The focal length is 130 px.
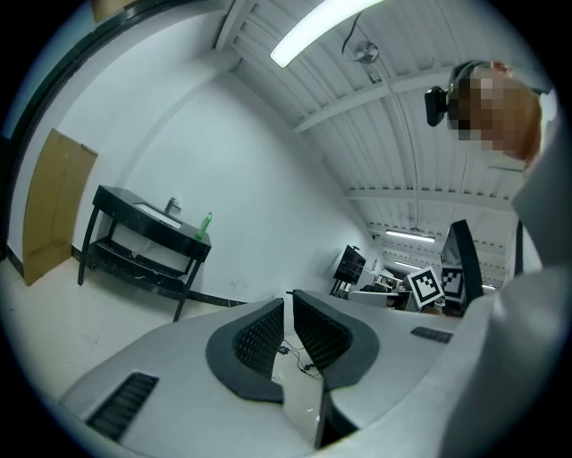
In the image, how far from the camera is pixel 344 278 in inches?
99.90

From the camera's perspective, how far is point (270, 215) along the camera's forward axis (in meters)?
1.776

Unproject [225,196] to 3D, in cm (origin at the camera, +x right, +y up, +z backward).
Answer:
(-68.5, 34.6, -141.0)

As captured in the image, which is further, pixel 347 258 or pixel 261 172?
pixel 347 258

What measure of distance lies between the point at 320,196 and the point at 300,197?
45.5cm

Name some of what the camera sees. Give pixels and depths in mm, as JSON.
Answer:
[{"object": "bottle", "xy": [204, 225], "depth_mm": 1012}]

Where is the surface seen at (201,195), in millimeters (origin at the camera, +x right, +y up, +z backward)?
(-898, 335, -1261)

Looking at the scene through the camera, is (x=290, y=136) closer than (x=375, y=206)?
Yes

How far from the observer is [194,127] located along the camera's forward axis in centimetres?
106.2

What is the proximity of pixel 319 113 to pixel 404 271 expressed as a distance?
6234 millimetres

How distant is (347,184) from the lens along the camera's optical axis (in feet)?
8.692

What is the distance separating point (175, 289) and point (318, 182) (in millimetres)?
2341

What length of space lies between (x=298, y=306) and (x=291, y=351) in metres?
1.797

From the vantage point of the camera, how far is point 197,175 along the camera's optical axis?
119.9 cm

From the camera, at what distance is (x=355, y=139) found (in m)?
1.621

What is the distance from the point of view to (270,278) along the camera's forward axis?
193.3cm

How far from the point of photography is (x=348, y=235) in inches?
119.49

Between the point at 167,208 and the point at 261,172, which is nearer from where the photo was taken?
the point at 167,208
